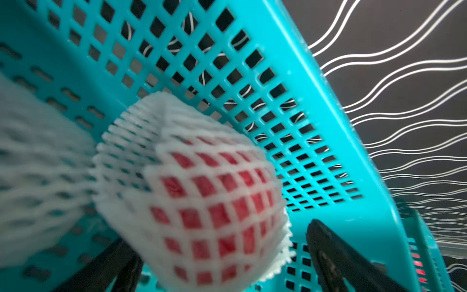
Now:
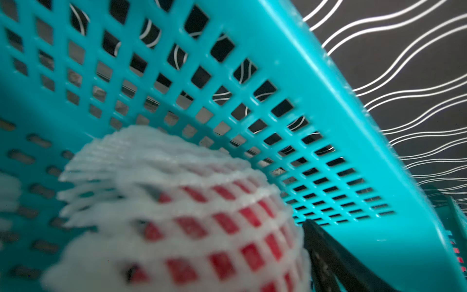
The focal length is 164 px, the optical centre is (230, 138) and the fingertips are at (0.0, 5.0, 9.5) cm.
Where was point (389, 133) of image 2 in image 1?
[369, 148]
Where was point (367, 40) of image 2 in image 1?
[353, 70]
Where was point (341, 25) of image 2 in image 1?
[335, 56]
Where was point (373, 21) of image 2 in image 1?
[358, 57]
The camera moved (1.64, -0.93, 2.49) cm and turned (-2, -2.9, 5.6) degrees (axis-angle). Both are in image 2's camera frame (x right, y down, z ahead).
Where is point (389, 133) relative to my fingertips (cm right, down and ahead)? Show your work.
Match in image 1: (369, 148)
Lens distortion: small
Without the rotation = (369, 148) rotated by (2, 2.9, -5.6) degrees = (384, 128)
Parallax in x = 384 - 389 = -5 px, too small to triangulate
Depth ≈ 18.5 cm
Right of the camera ≈ 18.1 cm
Down from the camera ≈ -0.5 cm
From the fingertips = (right, down, depth) - fingertips = (18.1, -0.5, 18.5) - (0.0, 5.0, 9.5) = (18.1, -5.5, 9.0) cm
Between the fingers? no
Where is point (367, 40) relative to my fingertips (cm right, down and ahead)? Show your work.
Match in image 1: (353, 70)
Lens distortion: small
Without the rotation = (353, 70) rotated by (2, 2.9, -5.6) degrees = (361, 47)
Parallax in y = 47 - 40 = 7 px, too small to triangulate
Depth ≈ 11.2 cm
Right of the camera ≈ 9.5 cm
Down from the camera ≈ -6.3 cm
From the fingertips = (right, down, depth) - fingertips = (9.5, -6.3, 11.2) - (0.0, 5.0, 9.5) = (9.5, -11.3, 1.7) cm
Between the fingers? no
